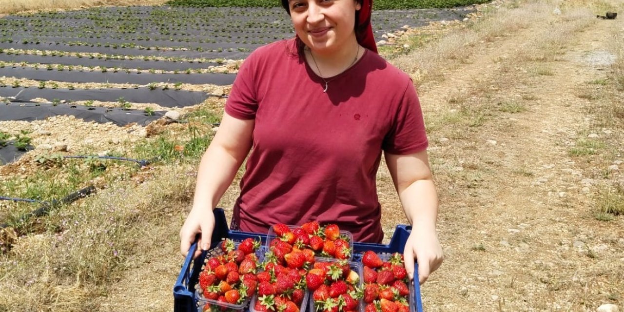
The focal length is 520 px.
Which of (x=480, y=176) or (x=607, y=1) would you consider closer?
(x=480, y=176)

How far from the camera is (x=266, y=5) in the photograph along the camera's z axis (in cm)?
2411

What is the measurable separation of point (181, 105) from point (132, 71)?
2.74m

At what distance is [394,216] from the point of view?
4.30 metres

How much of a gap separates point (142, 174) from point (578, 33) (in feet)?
42.8

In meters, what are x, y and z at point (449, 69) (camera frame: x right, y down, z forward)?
(2.61, -1.64, 9.80)

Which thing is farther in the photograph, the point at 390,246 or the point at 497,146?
the point at 497,146

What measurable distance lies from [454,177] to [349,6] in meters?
3.64

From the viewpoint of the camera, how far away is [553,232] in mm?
3959

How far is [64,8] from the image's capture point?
24.4m

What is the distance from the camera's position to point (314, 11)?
155 cm

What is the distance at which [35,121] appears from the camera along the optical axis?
7461 millimetres

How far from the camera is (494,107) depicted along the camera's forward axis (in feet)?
23.3

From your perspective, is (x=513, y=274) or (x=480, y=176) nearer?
(x=513, y=274)

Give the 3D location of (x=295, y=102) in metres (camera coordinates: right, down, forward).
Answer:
(-0.05, -0.17, 1.68)

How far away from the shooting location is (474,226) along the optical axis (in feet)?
13.4

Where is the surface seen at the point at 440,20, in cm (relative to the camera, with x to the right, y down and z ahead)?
(470, -497, 1895)

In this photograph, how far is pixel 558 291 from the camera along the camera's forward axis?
3250 millimetres

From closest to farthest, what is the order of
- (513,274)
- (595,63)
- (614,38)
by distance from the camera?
(513,274), (595,63), (614,38)

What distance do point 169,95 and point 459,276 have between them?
6359 millimetres

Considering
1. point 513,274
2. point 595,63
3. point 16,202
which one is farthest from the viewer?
point 595,63

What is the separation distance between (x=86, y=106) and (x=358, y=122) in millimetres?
7335

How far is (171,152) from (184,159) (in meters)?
0.28
